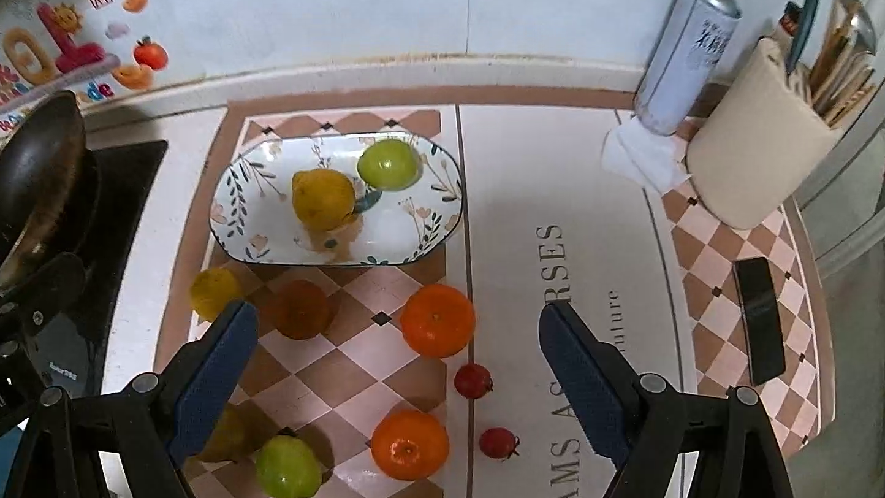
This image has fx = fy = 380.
Were the white plate at pixel (253, 206) exchanged with an item placed at the very middle of the picture, in which direction, right or left, would the white plate at pixel (253, 206) be carried?
(a) left
(b) right
Answer:
b
The white plate at pixel (253, 206) would fall on which page of a book spread, left or right, if the image is printed as-is?
(a) right
(b) left
Answer:
b
